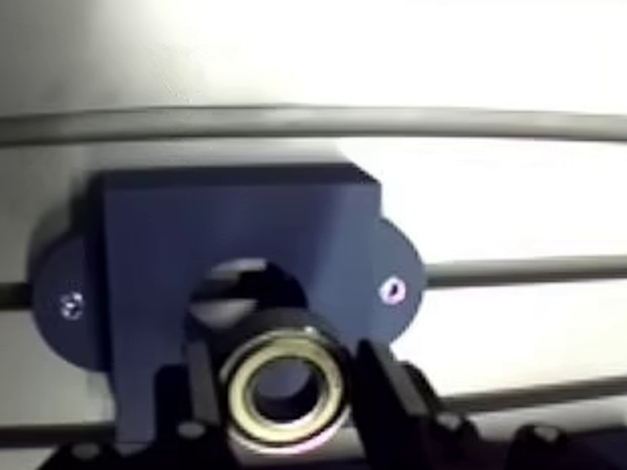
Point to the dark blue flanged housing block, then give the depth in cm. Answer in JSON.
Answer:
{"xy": [168, 243], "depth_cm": 20.0}

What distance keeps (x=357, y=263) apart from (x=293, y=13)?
73 millimetres

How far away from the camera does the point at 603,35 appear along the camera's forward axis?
0.797 feet

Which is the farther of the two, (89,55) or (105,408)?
(105,408)

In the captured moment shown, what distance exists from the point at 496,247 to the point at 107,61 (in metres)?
0.137

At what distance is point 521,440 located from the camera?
0.455 feet

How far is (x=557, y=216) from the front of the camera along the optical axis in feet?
0.847

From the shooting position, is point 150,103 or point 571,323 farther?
point 571,323

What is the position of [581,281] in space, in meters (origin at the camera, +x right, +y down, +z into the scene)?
(0.098, 0.015, 0.270)

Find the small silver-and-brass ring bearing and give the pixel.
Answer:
[285, 392]

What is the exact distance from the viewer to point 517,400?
0.926ft

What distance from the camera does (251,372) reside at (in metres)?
0.174

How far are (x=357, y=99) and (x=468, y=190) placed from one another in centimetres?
4.8

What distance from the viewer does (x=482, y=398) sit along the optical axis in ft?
0.909

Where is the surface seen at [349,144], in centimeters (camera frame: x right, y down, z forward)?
(1.1, -2.7, 23.1)

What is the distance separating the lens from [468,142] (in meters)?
0.241

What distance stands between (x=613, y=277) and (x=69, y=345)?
0.637 feet

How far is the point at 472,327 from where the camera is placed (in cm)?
26.3

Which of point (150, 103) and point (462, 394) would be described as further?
point (462, 394)
